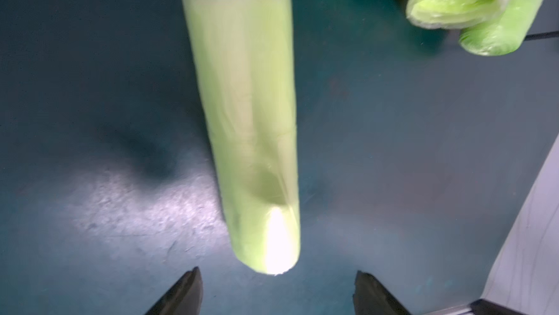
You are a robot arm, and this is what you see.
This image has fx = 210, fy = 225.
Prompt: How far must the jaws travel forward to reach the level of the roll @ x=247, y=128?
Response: 40 millimetres.

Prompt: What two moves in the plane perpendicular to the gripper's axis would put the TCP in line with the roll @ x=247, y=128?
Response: 16 millimetres left / 55 millimetres up.

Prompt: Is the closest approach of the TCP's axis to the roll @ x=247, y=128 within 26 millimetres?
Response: No.

